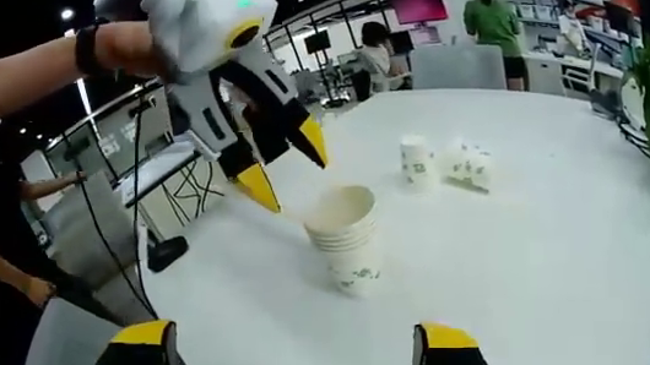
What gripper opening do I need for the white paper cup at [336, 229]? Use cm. 5.7 cm.
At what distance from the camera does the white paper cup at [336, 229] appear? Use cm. 21.0 cm.
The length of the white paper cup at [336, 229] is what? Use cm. 11.2 cm.
